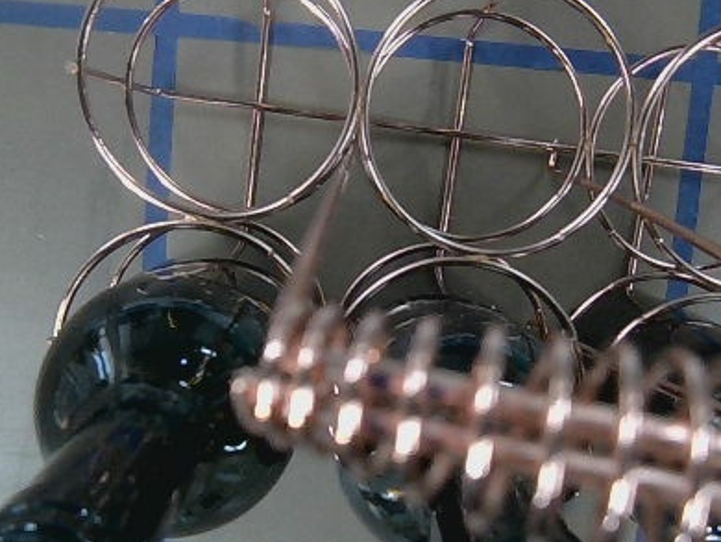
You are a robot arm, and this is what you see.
[request] what is distance of the point at (x=464, y=119) to the camera
Tell me briefly.
[reply] About 37.7 cm from the camera.
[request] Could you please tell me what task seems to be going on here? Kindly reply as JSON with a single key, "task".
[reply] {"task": "placing dark bottles in a wire rack or taking them out"}
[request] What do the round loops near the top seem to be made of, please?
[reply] Shiny metal wire
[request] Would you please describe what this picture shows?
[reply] Dark, shiny bottles sit by a copper-coloured rack with round loops and a blurry coiled part in front, on a grey surface marked with blue lines.
[request] Would you say the spot located at (x=572, y=430) lies more than 6 cm from where the camera is? True or false?
[reply] true
